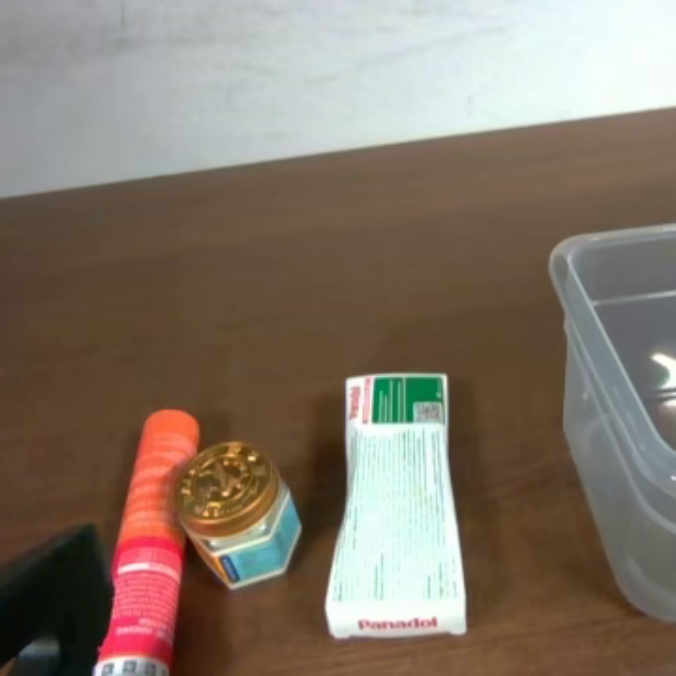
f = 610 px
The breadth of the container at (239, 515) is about 0.041 m.
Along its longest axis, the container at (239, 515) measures 0.059 m.
